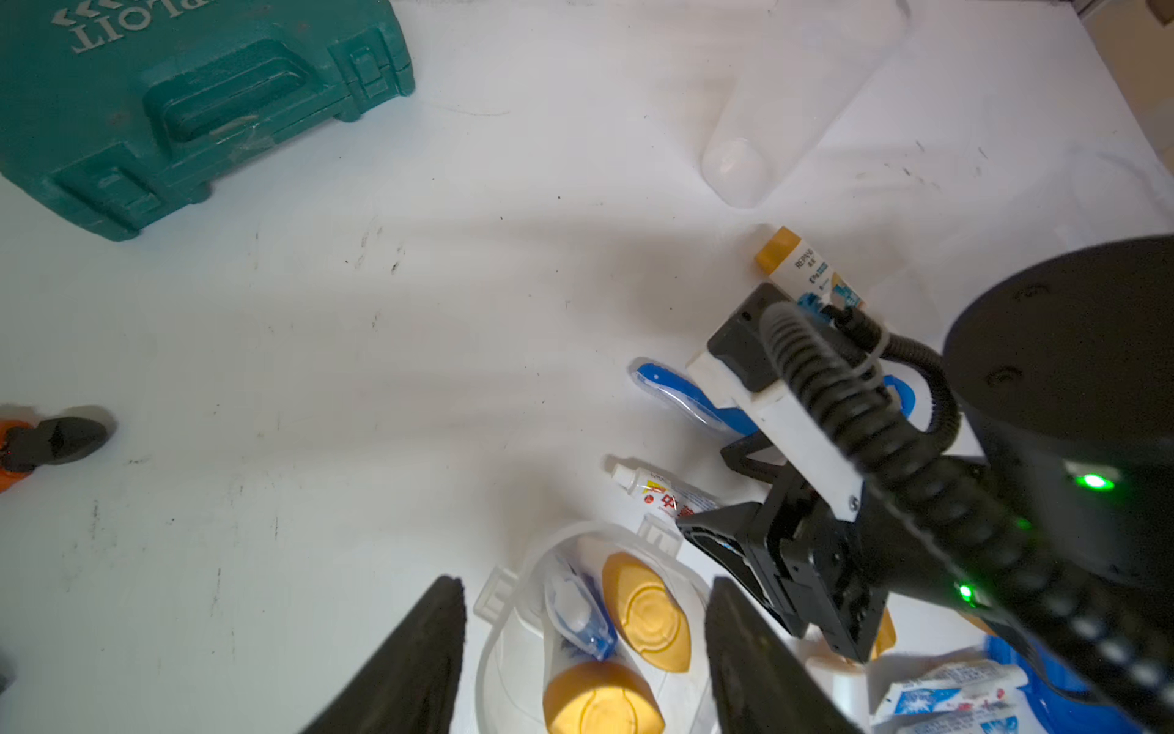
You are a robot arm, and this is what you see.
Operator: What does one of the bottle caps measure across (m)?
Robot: 0.023 m
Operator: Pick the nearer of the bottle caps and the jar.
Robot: the bottle caps
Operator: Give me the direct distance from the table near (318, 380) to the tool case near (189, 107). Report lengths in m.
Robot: 0.187 m
